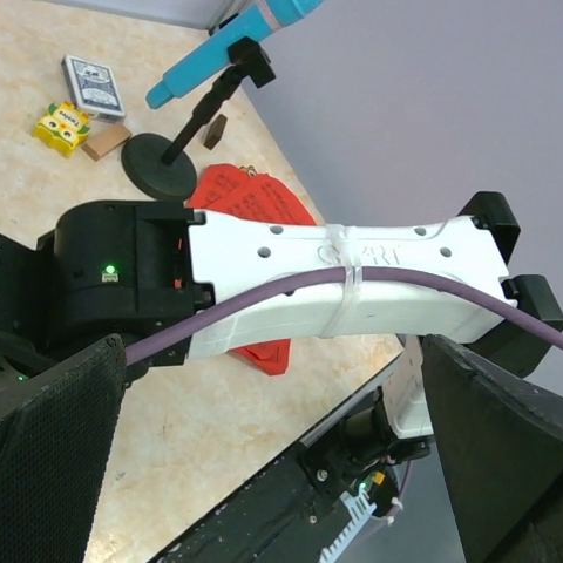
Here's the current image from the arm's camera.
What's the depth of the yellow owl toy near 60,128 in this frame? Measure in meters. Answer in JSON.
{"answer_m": 0.605}
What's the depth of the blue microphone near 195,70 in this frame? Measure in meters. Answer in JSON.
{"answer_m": 0.551}
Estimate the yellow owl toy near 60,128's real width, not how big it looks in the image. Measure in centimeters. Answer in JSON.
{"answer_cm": 4.9}
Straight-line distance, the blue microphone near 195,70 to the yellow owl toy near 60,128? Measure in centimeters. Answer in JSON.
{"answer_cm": 18.5}
